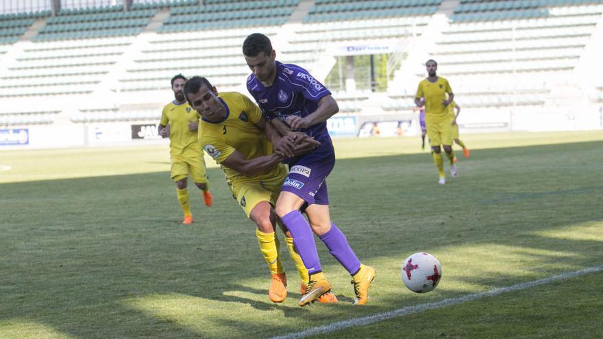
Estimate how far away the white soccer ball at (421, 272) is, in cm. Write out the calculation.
Edges: (421, 251), (421, 293)
Physical size ≈ 29.0 cm
Size in the image = 293 - 251 = 42 px
Focal length ≈ 1700 px
Distance = focal length · physical size / size in the image = 1700 · 29.0 / 42 = 1173.8 cm
